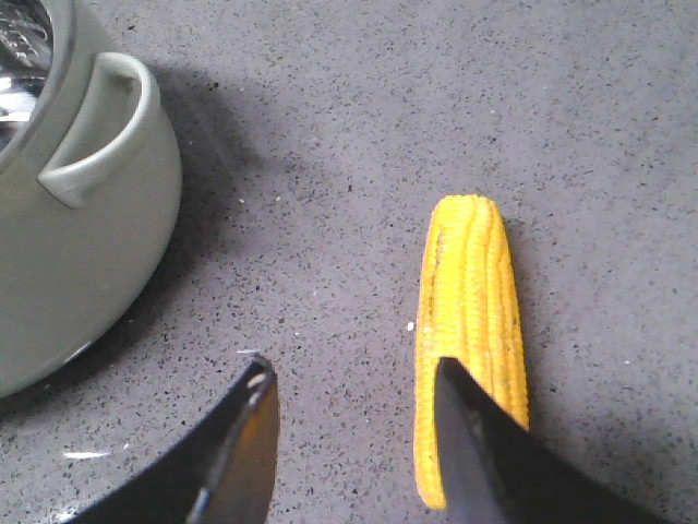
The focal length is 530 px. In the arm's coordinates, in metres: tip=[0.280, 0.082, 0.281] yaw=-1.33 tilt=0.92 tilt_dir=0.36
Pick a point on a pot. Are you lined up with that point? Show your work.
Pot: at (91, 168)
Spot straight below the gripper: (414, 496)
Gap right in the picture ≈ -0.114 m
Gap up in the picture ≈ 0.115 m
Picture right, in the arm's axes = (cos(yaw), sin(yaw)) = (cos(-1.33), sin(-1.33)) = (0.238, -0.971)
Picture up, in the arm's axes = (-sin(yaw), cos(yaw)) = (0.971, 0.238)
Move = gap right × picture right + gap up × picture up = -0.114 × (0.238, -0.971) + 0.115 × (0.971, 0.238) = (0.085, 0.138) m
Target = tip + move = (0.280, 0.082) + (0.085, 0.138) = (0.365, 0.220) m
Distance to move = √(0.085² + 0.138²) = 0.162 m
Lined up (within 0.02 m)? 0.162 ≥ 0.02, so no
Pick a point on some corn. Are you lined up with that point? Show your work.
Corn: at (469, 322)
Spot straight below the gripper: (414, 496)
Gap right in the picture ≈ 0.035 m
Gap up in the picture ≈ 0.063 m
Picture right, in the arm's axes = (cos(yaw), sin(yaw)) = (cos(-1.33), sin(-1.33)) = (0.238, -0.971)
Picture up, in the arm's axes = (-sin(yaw), cos(yaw)) = (0.971, 0.238)
Move = gap right × picture right + gap up × picture up = 0.035 × (0.238, -0.971) + 0.063 × (0.971, 0.238) = (0.070, -0.019) m
Target = tip + move = (0.280, 0.082) + (0.070, -0.019) = (0.350, 0.063) m
Distance to move = √(0.070² + (-0.019)²) = 0.073 m
Lined up (within 0.02 m)? 0.073 ≥ 0.02, so no
